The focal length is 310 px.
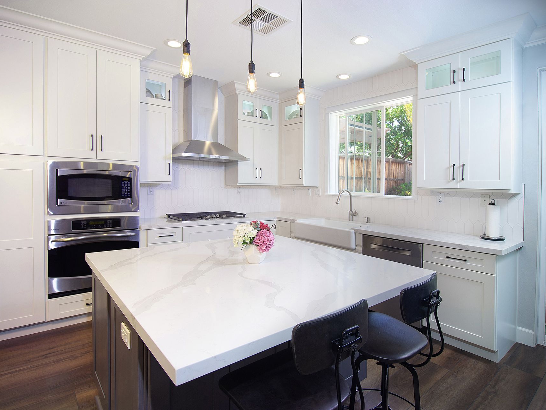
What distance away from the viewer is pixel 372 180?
396cm

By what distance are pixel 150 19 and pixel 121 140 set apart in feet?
3.70

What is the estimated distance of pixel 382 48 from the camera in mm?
2988

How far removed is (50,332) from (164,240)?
1.27 m

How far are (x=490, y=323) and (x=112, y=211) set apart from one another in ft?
11.0

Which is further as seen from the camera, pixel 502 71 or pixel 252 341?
pixel 502 71

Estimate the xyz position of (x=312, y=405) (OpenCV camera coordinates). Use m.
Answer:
(0.13, 0.65, 1.01)

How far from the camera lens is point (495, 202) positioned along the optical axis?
278 cm

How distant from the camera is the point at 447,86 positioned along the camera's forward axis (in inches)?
112

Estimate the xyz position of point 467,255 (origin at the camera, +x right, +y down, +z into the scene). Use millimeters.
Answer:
(1537, 402, 2491)

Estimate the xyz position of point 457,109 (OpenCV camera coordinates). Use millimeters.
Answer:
(1630, -840, 2787)

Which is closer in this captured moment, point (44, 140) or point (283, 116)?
point (44, 140)

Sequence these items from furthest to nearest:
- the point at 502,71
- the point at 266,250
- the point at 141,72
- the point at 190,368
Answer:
the point at 141,72 > the point at 502,71 > the point at 266,250 > the point at 190,368

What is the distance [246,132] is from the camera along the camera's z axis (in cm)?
426

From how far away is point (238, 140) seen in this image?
419 centimetres

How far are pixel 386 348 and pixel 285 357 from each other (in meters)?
0.42

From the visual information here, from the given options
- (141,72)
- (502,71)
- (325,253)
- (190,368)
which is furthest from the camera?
(141,72)

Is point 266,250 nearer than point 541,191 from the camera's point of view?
Yes

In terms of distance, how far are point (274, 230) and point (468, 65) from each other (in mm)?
2769

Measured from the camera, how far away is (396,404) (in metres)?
1.91

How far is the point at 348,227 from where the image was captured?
11.6ft

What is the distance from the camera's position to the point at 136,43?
2955 millimetres

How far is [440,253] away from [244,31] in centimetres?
255
